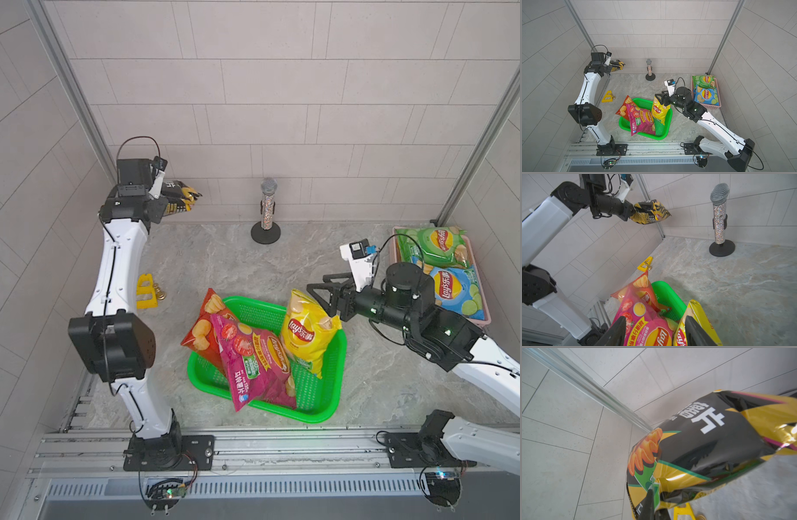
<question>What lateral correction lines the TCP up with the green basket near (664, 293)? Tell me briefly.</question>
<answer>From here, 4.0 centimeters to the right.</answer>
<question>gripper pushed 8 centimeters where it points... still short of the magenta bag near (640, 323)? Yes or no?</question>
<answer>yes</answer>
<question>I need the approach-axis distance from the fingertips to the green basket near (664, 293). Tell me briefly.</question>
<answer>The green basket near (664, 293): 27.4 centimeters.</answer>
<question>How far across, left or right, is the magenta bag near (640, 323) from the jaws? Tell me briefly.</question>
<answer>Maybe 4.4 centimeters to the left.</answer>
